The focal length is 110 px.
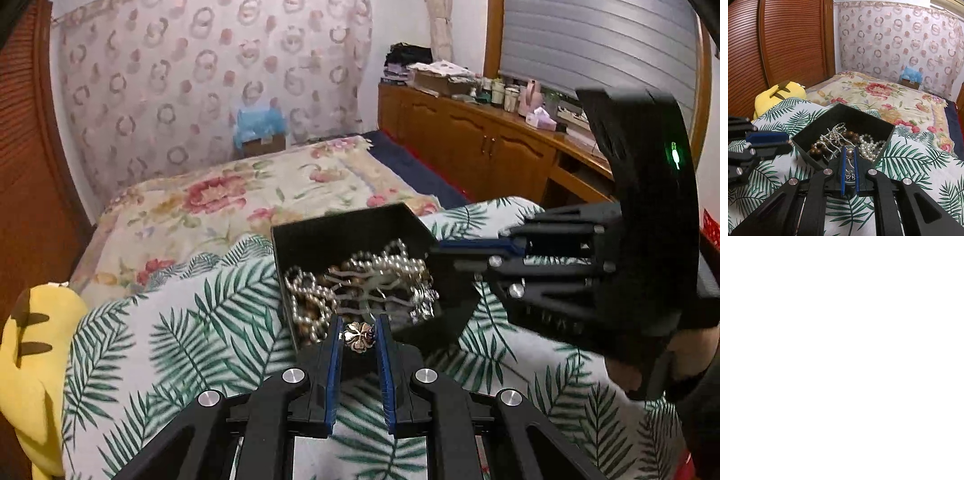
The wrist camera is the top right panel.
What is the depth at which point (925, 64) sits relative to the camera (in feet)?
4.38

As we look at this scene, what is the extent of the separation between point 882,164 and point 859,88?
963mm

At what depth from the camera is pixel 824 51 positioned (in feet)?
3.71

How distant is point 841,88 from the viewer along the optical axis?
41.06 inches

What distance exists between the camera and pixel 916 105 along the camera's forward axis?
2.753 feet

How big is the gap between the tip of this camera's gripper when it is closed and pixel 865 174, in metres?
0.05

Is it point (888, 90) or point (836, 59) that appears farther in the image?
point (836, 59)

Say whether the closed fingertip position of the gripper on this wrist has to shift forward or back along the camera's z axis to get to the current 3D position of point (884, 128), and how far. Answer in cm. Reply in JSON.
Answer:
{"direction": "forward", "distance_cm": 6.6}

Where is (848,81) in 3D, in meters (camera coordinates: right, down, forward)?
(0.032, -0.385, 1.160)

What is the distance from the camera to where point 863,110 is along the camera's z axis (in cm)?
75.5

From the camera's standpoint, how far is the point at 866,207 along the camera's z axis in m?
0.13

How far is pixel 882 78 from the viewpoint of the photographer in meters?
1.89

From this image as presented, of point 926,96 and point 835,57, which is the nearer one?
point 926,96

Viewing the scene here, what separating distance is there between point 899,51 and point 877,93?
3.830ft

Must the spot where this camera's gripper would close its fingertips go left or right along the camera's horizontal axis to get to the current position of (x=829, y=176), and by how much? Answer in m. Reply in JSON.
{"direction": "left", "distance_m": 0.018}

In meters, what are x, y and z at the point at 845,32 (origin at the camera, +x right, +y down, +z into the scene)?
(-0.025, -1.628, 1.672)

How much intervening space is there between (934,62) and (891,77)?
87.9 cm

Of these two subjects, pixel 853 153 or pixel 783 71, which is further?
pixel 783 71

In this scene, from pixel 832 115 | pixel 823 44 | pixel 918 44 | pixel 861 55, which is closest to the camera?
pixel 832 115

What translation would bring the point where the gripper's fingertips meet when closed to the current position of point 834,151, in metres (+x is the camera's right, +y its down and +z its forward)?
(-0.025, 0.017, 0.059)

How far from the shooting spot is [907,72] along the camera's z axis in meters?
1.56

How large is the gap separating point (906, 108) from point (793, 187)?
3.042 feet

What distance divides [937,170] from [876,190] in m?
0.20

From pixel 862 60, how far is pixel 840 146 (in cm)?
204.6

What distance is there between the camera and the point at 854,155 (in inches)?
4.08

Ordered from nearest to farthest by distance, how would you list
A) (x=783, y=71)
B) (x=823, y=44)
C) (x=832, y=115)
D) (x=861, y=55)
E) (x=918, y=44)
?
(x=832, y=115), (x=783, y=71), (x=823, y=44), (x=918, y=44), (x=861, y=55)

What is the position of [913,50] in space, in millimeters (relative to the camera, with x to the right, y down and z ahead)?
(1079, -1126, 1323)
